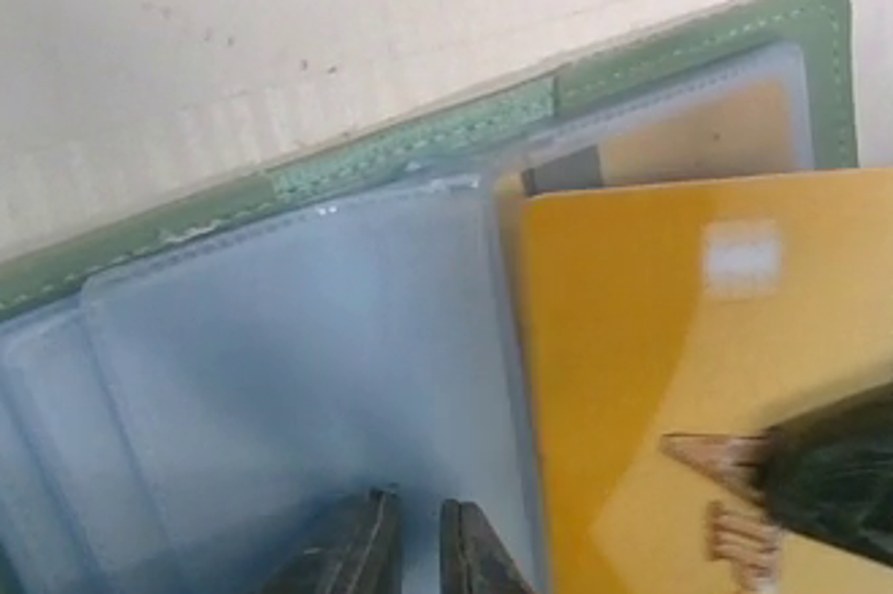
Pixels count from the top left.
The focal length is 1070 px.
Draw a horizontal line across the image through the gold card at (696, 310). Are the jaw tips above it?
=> no
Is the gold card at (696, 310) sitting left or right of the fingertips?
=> right
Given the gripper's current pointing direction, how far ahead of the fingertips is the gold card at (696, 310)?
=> 0.7 in
